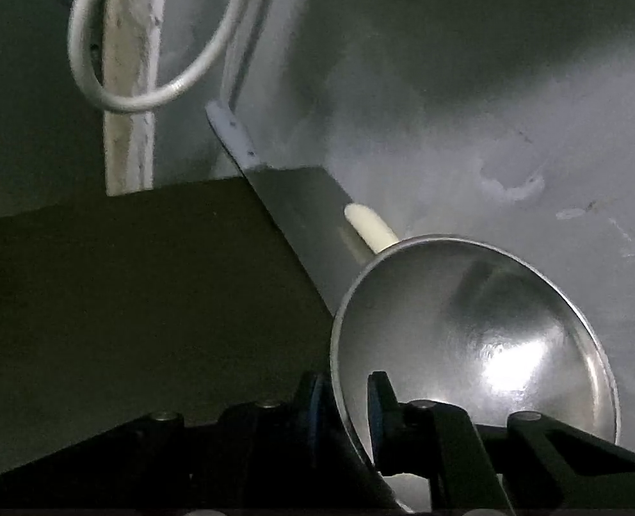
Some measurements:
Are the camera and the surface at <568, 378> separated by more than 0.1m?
yes
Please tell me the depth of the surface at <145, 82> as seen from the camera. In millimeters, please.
Maybe 540mm.
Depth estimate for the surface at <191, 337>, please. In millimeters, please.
I'd estimate 276mm.
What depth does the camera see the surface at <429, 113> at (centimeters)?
Around 31.0cm.
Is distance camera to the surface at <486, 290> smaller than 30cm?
yes
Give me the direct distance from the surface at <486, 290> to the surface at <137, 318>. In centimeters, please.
It comes to 19.7cm.
